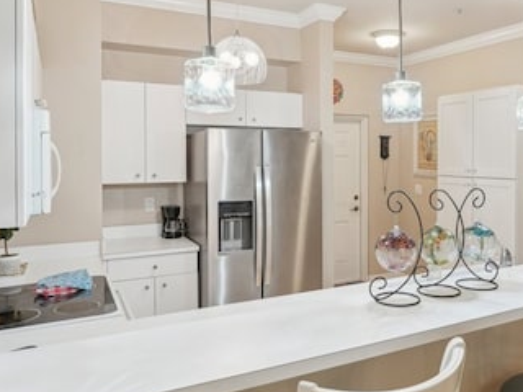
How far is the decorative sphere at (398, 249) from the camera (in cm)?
164.5
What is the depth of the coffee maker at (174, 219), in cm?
409.8
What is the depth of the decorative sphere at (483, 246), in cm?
184.4
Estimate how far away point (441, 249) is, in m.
1.782
